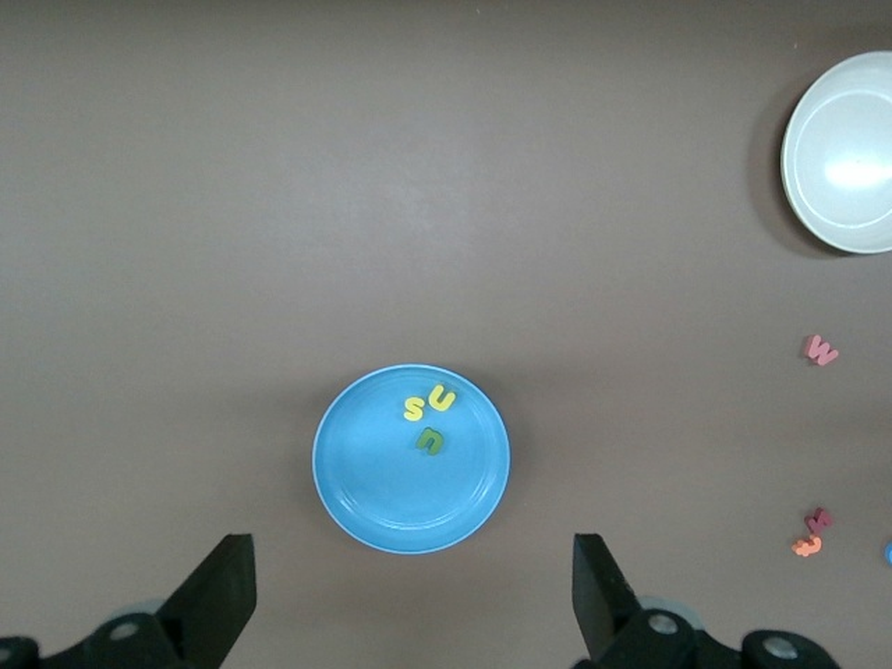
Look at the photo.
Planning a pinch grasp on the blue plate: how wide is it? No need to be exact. It measures about 197mm.
